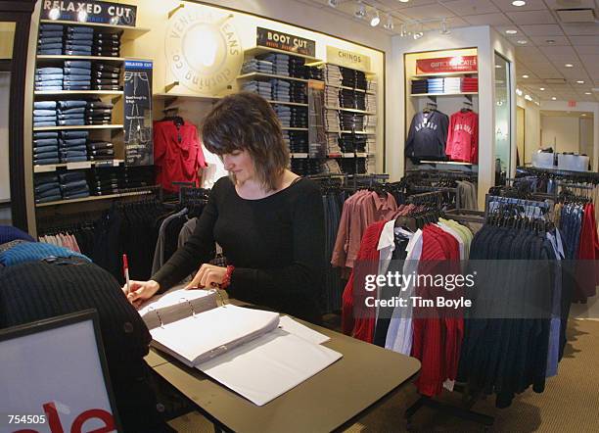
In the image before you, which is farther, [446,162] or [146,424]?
[446,162]

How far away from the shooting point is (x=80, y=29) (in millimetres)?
3906

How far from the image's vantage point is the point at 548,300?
2293 mm

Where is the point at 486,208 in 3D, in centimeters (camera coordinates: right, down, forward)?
(115, -5, 290)

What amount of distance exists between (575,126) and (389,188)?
22.4 meters

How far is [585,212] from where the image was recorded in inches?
147

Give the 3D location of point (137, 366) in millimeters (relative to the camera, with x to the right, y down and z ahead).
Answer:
(-320, 297, 933)

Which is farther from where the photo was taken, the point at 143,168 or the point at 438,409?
the point at 143,168

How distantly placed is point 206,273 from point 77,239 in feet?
7.14

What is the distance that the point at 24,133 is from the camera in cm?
260

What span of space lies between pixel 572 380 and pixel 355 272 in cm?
199

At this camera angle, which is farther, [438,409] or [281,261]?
[438,409]

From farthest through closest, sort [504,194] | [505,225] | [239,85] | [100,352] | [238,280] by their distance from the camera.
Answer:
[239,85]
[504,194]
[505,225]
[238,280]
[100,352]

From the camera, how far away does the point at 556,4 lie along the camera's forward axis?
19.6ft

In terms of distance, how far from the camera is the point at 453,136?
7.34m

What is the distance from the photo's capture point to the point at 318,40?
258 inches

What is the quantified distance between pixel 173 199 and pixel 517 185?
3.29m

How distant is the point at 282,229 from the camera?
180 centimetres

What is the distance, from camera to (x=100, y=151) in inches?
161

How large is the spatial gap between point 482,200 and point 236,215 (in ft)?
20.1

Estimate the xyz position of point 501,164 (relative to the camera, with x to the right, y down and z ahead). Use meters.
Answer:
(3.39, -0.88, 7.91)

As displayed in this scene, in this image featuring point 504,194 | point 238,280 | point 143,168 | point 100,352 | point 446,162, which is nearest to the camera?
point 100,352

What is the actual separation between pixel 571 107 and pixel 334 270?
18765 millimetres
